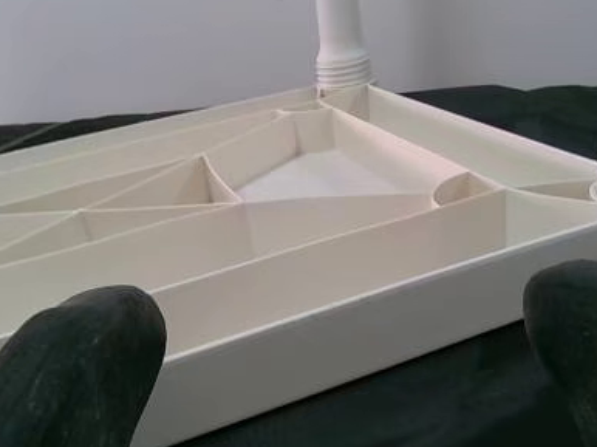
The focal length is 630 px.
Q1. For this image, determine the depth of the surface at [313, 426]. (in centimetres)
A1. 22.2 cm

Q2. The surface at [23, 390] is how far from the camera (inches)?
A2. 2.5 in

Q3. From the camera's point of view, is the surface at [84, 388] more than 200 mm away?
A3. nope

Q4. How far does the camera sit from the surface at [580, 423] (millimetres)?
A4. 86 mm

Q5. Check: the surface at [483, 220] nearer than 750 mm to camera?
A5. yep

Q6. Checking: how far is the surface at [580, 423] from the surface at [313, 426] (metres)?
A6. 0.147 m

